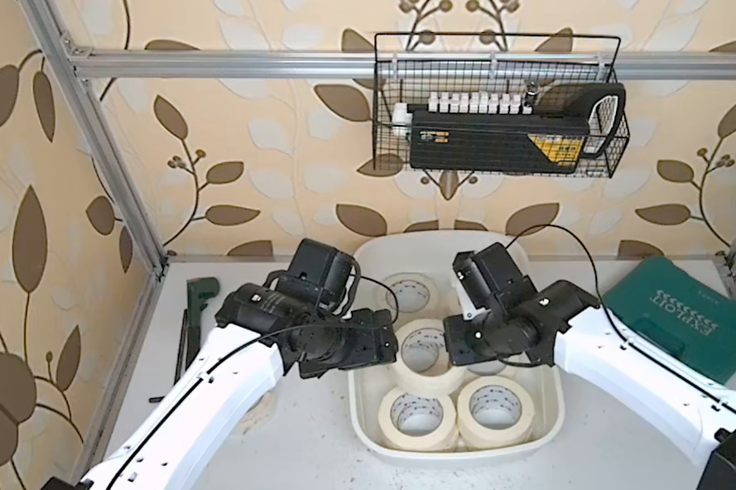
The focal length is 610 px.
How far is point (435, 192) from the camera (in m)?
1.146
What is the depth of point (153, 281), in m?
1.264
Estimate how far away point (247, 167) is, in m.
1.104
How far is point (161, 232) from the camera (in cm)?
123.1
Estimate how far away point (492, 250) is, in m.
0.686
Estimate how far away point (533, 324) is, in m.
0.622
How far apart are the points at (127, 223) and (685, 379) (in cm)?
103.9
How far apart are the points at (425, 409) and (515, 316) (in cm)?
38.5
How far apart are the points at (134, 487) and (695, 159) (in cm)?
104.7
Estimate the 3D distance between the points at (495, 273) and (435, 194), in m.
0.508
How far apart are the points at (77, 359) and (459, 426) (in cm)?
63.7
